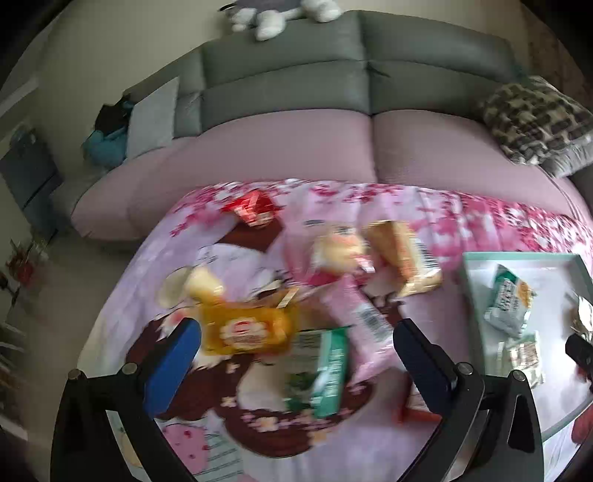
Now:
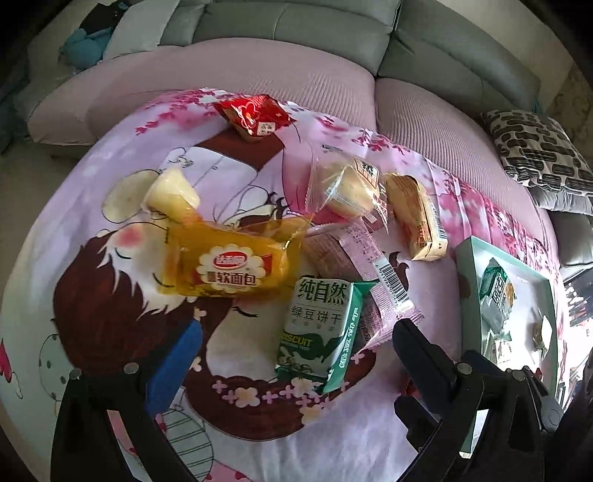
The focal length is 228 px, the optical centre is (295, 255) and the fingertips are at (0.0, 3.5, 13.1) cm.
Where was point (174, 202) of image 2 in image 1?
[203, 292]
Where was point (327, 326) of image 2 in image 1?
[311, 366]
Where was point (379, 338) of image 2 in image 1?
[371, 371]
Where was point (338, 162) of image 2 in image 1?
[318, 235]
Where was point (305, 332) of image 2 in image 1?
[299, 372]
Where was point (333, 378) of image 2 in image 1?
[323, 405]
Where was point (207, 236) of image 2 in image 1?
[226, 312]
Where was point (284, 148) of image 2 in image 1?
[285, 228]
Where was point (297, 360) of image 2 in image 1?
[295, 392]
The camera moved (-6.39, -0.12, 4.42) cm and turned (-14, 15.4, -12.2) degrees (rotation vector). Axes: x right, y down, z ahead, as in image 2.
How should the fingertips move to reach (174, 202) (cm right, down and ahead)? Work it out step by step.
Match in image 1: (203, 292)
Lens distortion: too large to triangulate
Depth ≈ 14.8 cm
Right of the camera ≈ -8.9 cm
Down from the camera ≈ -3.9 cm
From the fingertips = (right, down, depth) − fingertips = (-8.9, -3.9, 14.8) − (0.0, 3.5, 13.1) = (-8.9, -7.4, 1.7) cm
Is that point where the fingertips would close? no
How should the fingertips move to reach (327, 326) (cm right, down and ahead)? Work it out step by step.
Match in image 1: (311, 366)
Lens distortion: small
Corrected for the turn = (311, 366) rotated by (14, -15.4, 12.2) degrees = (233, 300)
Disparity in x = 233 − 327 = -94 px
Pixels from centre = 233 − 295 = -62 px
Depth = (focal length × move right − pixels from centre × move ahead) / disparity = (228 × (-6.39) − (-62) × 4.42) / (-94) = (-1456.92 − (-274.04)) / (-94) = -1182.88 / (-94) = 12.6 cm
Right of the camera ≈ 1.9 cm
Down from the camera ≈ 4.1 cm
From the fingertips = (right, down, depth) − fingertips = (1.9, 4.1, 12.6) − (0.0, 3.5, 13.1) = (1.9, 0.6, -0.5) cm
Is that point where the fingertips would close? yes
